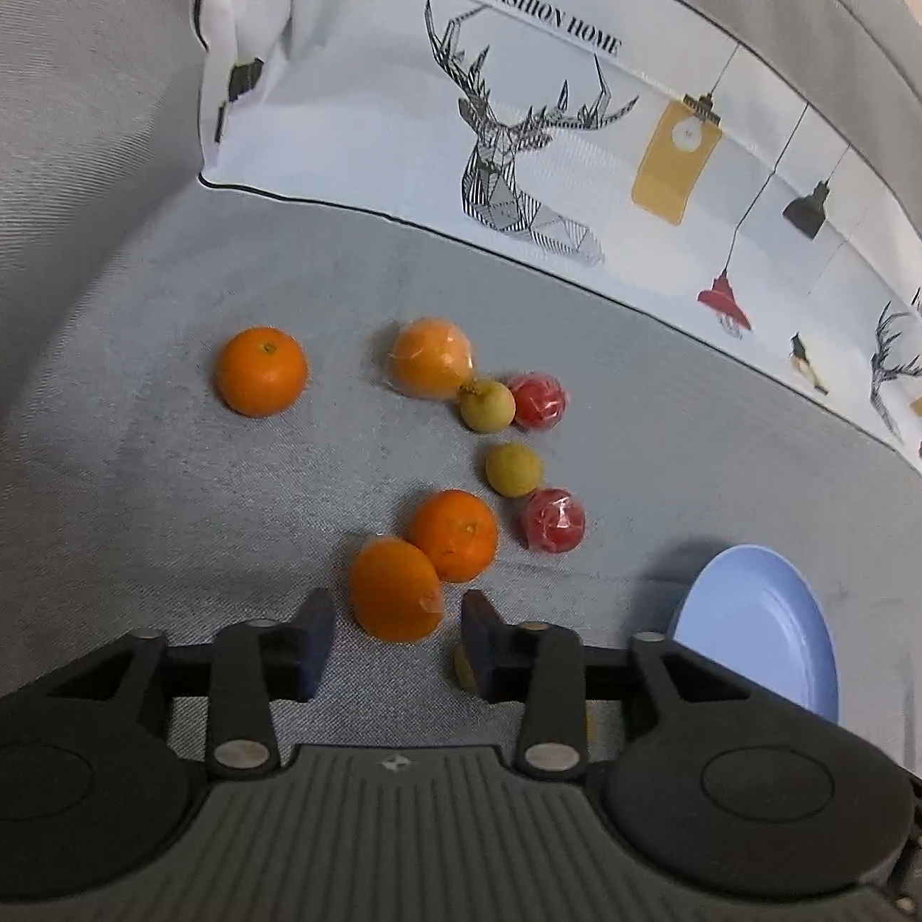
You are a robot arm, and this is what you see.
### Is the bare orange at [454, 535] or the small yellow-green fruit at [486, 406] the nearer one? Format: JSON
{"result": "bare orange"}

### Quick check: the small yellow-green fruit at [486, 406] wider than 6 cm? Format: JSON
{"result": false}

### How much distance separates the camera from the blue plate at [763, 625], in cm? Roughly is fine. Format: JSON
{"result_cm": 28}

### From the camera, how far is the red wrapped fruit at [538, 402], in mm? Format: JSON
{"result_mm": 257}

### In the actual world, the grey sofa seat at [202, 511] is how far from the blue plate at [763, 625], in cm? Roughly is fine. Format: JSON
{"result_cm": 34}

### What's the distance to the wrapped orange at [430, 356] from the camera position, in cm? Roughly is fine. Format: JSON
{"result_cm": 24}

